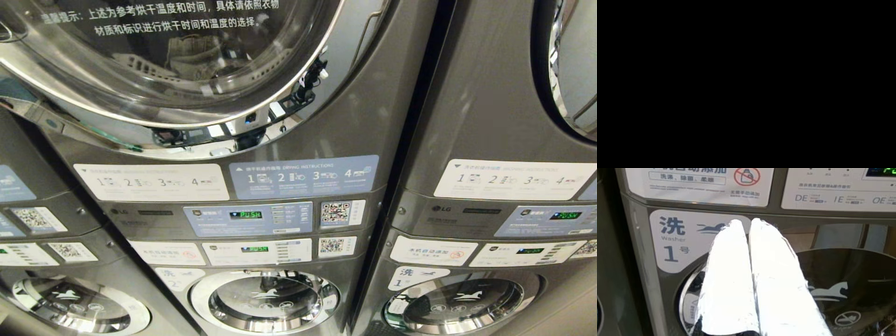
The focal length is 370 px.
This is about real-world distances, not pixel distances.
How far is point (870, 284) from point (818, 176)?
1.107ft

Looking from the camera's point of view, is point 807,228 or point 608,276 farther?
point 608,276

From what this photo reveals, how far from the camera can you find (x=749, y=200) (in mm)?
513

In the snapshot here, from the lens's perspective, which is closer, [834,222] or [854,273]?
[834,222]

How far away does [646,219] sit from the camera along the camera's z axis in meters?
0.552

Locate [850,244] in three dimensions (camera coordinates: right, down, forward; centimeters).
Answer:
(16.0, -1.2, 60.9)

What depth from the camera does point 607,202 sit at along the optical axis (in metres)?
0.589

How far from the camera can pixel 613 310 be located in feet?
2.622

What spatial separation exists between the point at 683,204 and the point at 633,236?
0.453 ft

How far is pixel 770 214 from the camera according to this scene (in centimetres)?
53.2

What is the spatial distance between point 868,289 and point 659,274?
1.315 ft

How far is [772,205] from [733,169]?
0.082 meters

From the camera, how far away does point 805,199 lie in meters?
0.511

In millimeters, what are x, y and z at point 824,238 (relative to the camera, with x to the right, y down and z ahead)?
(117, -21, 590)

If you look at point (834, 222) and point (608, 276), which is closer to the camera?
point (834, 222)

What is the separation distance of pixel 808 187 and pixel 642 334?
62.5 cm

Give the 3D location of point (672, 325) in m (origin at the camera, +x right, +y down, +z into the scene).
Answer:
(-0.161, 0.157, 0.807)

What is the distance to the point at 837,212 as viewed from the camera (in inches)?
21.03

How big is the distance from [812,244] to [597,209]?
1.126 feet

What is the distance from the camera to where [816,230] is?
568mm

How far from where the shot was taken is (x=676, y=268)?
640 millimetres
